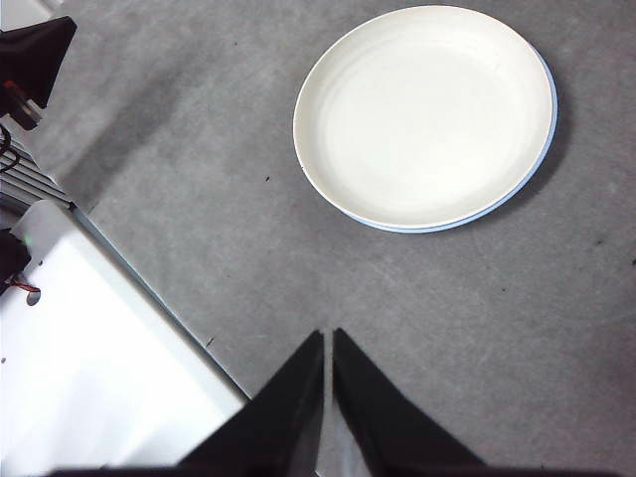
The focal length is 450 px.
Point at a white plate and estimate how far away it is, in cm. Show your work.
Pixel: (423, 113)
Edges: (336, 207), (513, 30)
Span in pixels = √((513 - 336)² + (207 - 30)²) = 250 px
Physical span ≈ 19.7 cm
Depth = focal length × physical span / span in pixels = 450 × 19.7 / 250 = 35.5 cm
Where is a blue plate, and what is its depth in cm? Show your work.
Pixel: (549, 120)
Edges: (336, 207), (513, 29)
Span in pixels = √((513 - 336)² + (207 - 29)²) = 251 px
Physical span ≈ 19.7 cm
Depth = focal length × physical span / span in pixels = 450 × 19.7 / 251 = 35.3 cm
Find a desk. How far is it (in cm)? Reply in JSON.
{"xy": [497, 327], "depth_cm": 31.6}
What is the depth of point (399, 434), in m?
0.073
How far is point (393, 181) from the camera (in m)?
0.374
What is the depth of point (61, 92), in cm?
57.6
